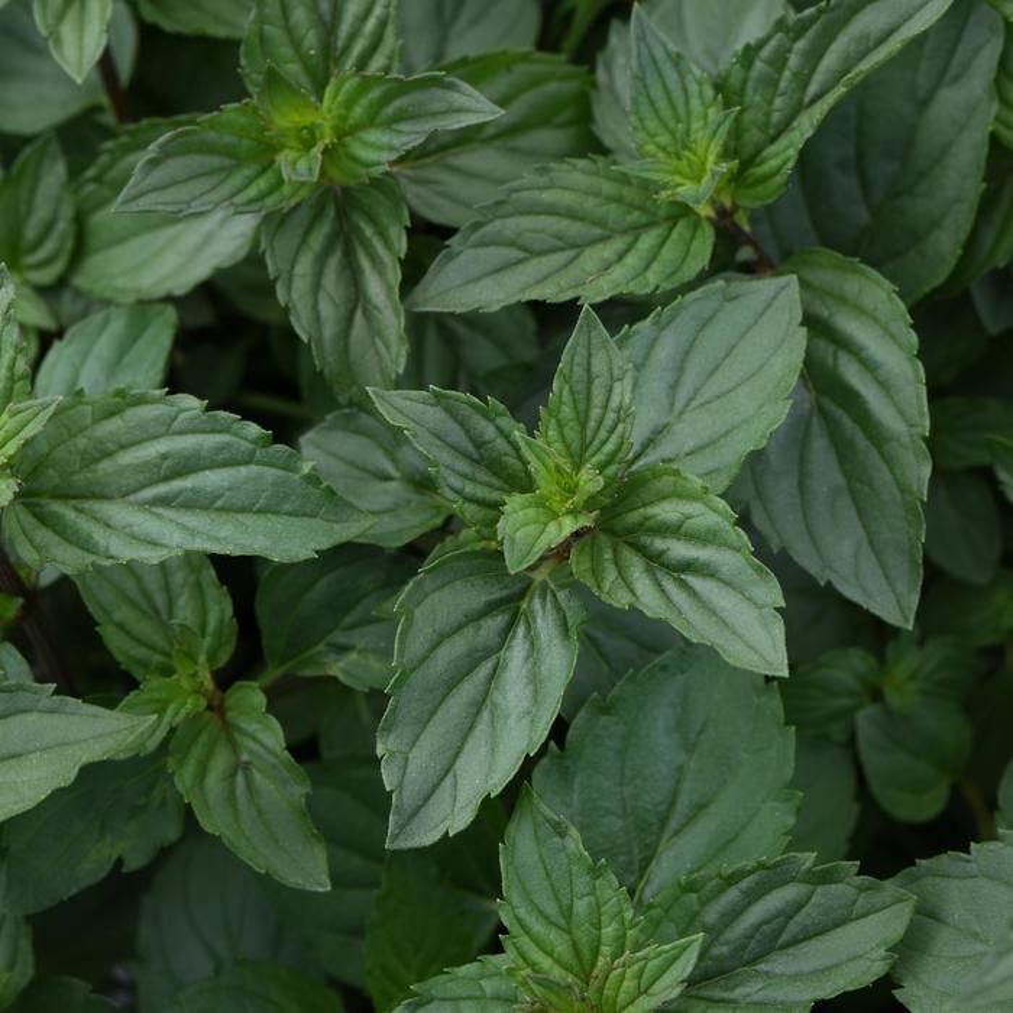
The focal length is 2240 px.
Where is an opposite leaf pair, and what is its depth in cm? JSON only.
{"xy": [588, 526], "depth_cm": 32.7}
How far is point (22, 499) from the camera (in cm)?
33.2
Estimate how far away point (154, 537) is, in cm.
32.5
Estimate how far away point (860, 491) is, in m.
0.352
